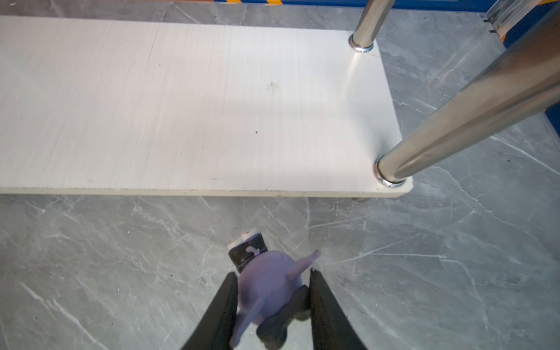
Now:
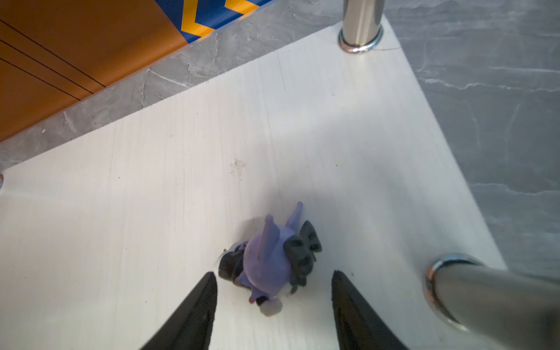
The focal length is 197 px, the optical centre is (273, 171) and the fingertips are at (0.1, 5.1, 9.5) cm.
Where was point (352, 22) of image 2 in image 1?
[362, 30]
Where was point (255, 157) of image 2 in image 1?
[287, 85]
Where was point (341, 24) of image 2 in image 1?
[353, 31]
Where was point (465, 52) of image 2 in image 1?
[404, 85]
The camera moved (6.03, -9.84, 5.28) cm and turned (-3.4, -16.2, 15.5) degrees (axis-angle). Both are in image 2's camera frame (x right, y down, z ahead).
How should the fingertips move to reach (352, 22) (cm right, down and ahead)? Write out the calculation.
In image 1: (362, 30)
Lens distortion: small, but non-square pixels can throw off triangulation
Depth ≈ 13.2 cm
Right of the camera ≈ 5.3 cm
Down from the camera ≈ -9.3 cm
Offset = (right, down, depth) - fingertips = (5.3, -9.3, 13.2) - (0.1, 5.1, 9.5) = (5.2, -14.4, 3.7) cm
Would closing now pinch that exact spot? no
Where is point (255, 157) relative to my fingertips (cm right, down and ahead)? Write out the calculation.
In image 1: (287, 85)
Lens distortion: small, but non-square pixels can throw off triangulation
Depth ≈ 14.7 cm
Right of the camera = (x - centre x) * depth / focal length = (255 - 273) * 14.7 / 197 = -1.3 cm
Down from the camera = (y - centre y) * depth / focal length = (157 - 171) * 14.7 / 197 = -1.0 cm
Offset = (right, down, depth) - fingertips = (-1.3, -1.0, 14.7) - (0.1, 5.1, 9.5) = (-1.4, -6.1, 5.2) cm
Would closing now pinch that exact spot? no
